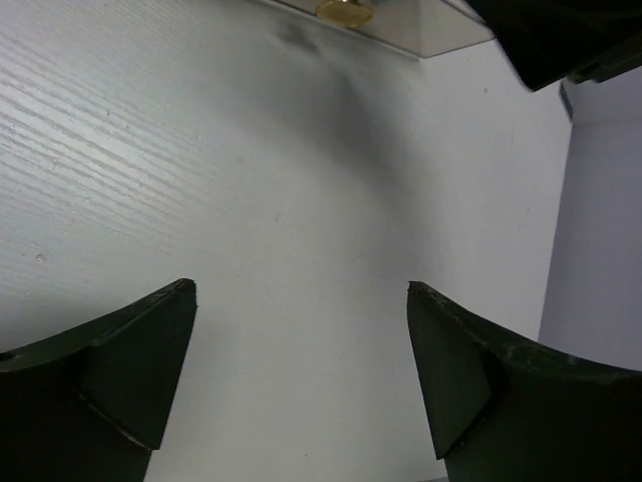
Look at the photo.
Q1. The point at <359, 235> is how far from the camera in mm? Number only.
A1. 343

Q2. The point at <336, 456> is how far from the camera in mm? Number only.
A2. 341

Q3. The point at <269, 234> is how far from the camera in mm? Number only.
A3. 276

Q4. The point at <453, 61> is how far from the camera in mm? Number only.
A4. 441

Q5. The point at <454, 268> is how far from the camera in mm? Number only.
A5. 471

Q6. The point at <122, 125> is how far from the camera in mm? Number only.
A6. 205

